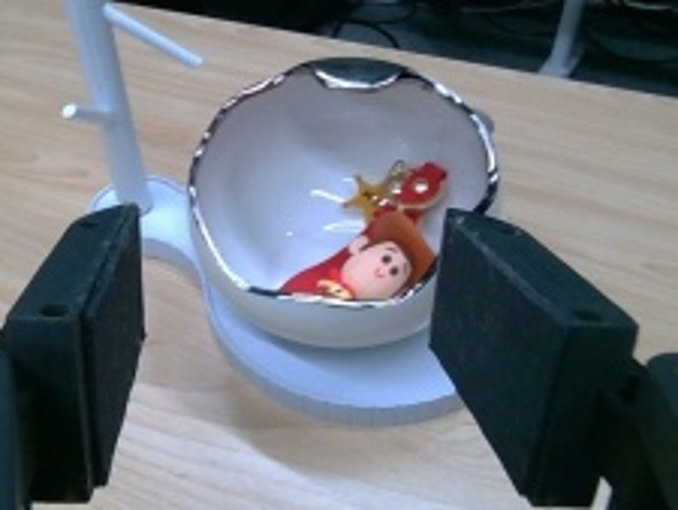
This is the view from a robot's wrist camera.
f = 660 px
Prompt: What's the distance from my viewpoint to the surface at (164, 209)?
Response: 381 mm

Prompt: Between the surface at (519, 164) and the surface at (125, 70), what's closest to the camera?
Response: The surface at (519, 164)

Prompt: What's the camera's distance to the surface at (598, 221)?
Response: 394 mm

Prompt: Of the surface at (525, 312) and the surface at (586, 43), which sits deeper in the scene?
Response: The surface at (586, 43)

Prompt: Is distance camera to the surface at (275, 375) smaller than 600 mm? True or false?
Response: True

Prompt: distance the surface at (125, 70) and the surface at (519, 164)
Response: 322 mm

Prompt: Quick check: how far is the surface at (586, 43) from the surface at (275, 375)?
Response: 1804 mm

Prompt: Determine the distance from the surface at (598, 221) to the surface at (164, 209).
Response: 248 mm

